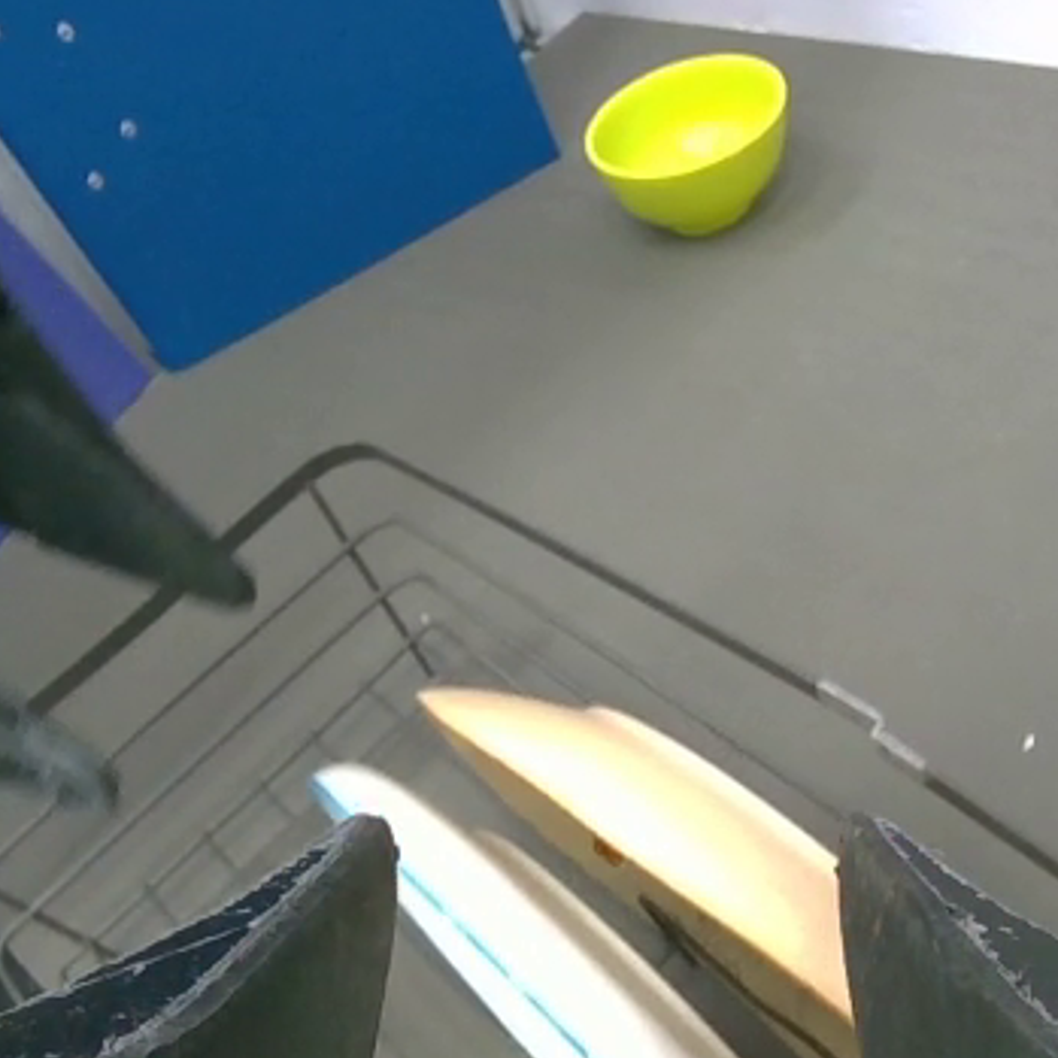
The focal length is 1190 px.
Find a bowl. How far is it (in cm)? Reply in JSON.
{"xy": [656, 159], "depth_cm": 67.7}
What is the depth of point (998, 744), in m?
0.43
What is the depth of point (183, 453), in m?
0.69
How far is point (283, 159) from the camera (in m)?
0.69
